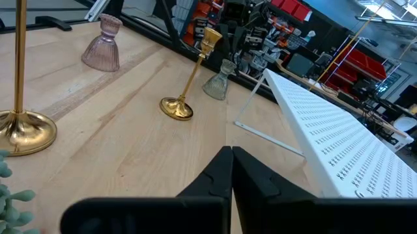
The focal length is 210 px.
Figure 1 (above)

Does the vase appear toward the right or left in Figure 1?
left
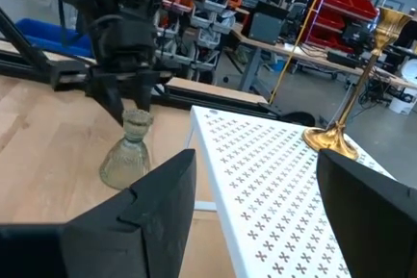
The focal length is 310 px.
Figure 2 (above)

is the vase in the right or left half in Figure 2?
left
